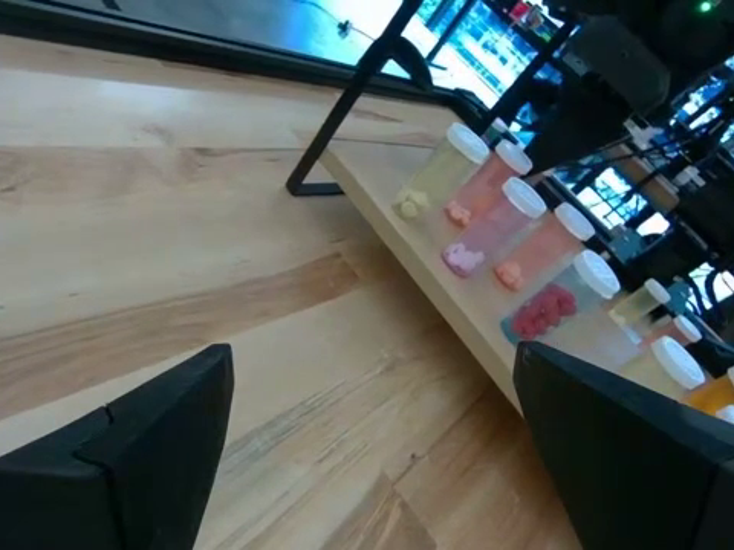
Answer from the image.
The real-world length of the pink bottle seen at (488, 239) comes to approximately 0.06 m.
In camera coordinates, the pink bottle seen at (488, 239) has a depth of 0.29 m.
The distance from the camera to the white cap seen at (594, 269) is 0.25 m.
